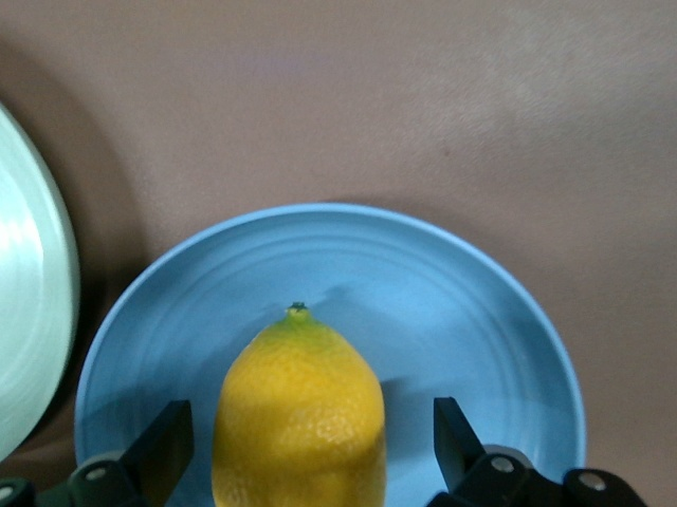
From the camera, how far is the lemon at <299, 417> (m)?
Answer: It's roughly 0.119m from the lens.
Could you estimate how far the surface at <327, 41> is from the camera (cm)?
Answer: 15.7cm from the camera.
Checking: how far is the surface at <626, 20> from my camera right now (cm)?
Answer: The camera is 15.2cm from the surface at <626, 20>.
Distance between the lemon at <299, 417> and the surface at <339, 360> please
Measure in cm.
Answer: Roughly 2.2cm in a straight line.
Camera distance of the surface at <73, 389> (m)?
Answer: Around 0.183m.
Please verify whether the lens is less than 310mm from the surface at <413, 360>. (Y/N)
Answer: Y
